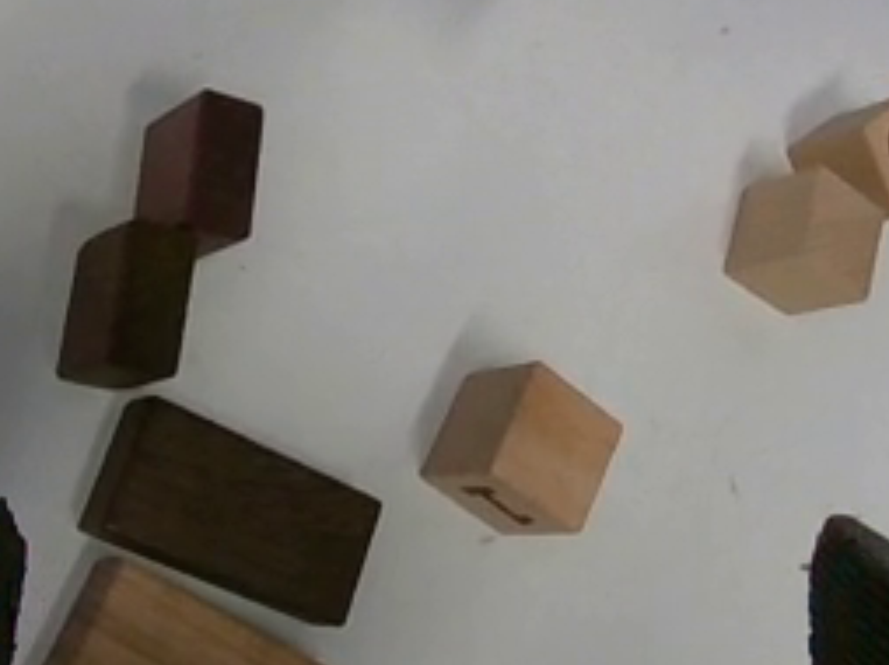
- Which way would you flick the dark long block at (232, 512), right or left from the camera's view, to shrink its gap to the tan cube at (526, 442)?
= right
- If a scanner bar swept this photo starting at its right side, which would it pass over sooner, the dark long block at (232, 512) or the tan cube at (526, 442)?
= the tan cube
